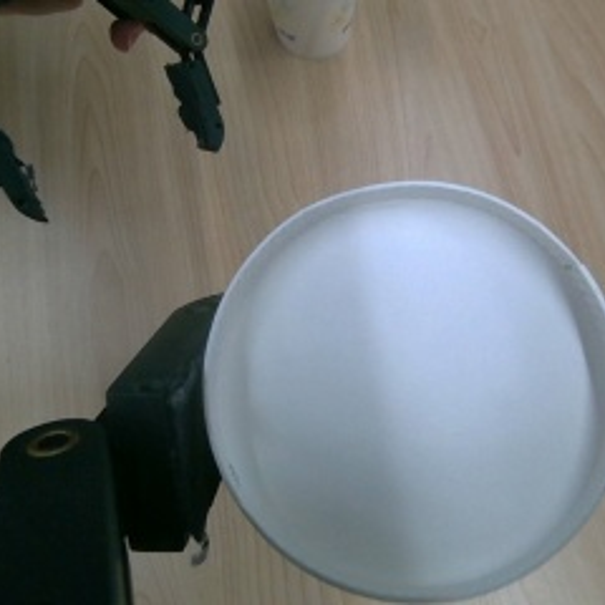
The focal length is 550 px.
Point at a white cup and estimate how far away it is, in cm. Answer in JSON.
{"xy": [323, 28], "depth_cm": 35.9}
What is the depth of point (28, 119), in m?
0.370
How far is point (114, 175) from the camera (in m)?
0.362
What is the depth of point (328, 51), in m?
0.384
